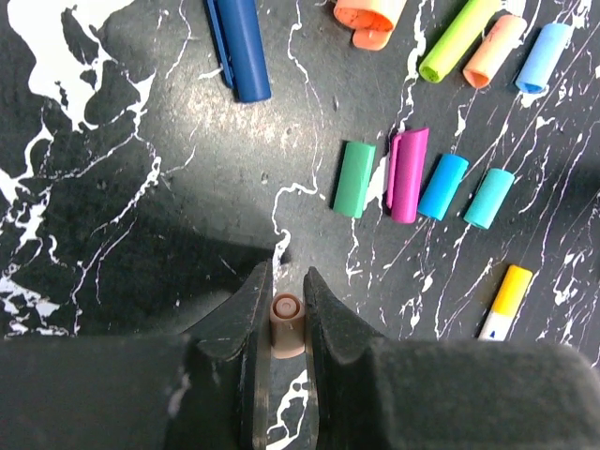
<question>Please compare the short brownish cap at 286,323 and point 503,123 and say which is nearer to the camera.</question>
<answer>short brownish cap at 286,323</answer>
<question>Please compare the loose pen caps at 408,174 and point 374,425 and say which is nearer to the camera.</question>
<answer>point 374,425</answer>
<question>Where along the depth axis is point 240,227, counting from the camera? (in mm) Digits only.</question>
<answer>145</answer>
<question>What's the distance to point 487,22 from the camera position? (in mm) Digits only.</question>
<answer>164</answer>
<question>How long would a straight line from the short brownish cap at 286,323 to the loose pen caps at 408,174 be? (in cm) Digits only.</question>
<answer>8.3</answer>
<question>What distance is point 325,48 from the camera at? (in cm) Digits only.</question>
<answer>13.8</answer>
